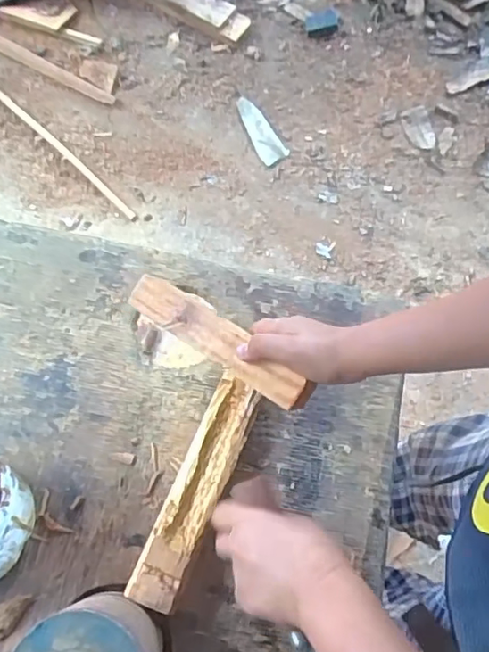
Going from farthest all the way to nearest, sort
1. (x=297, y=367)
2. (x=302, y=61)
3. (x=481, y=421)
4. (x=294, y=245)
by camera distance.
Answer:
(x=302, y=61) > (x=294, y=245) > (x=481, y=421) > (x=297, y=367)

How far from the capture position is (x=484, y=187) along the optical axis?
159.9 centimetres

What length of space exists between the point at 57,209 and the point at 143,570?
1.15 meters

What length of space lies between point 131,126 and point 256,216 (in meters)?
0.43

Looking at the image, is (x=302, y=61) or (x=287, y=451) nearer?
(x=287, y=451)

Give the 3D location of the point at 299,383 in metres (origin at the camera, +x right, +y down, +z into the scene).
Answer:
(0.048, 0.050, 0.513)

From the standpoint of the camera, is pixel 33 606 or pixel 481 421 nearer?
pixel 33 606

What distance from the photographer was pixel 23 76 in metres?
1.67

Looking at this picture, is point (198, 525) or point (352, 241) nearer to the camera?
point (198, 525)

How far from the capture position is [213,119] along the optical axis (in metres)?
1.61

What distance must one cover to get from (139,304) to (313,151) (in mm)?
1143

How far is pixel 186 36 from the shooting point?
1740 millimetres

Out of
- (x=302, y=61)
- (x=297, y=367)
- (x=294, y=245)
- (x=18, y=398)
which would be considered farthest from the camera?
(x=302, y=61)

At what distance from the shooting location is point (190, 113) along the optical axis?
1.62 meters

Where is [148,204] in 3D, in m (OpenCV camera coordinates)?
(-0.244, -0.309, 1.516)

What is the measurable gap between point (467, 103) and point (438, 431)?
1.25 metres

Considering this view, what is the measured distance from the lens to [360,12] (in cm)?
180.2

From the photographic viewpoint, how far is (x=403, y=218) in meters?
1.53

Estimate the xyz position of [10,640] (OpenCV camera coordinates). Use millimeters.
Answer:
(-224, 301, 556)

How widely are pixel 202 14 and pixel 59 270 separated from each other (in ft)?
4.35

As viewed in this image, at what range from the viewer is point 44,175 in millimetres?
1537

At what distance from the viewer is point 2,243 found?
2.317 ft

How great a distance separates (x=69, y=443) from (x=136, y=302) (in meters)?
0.17
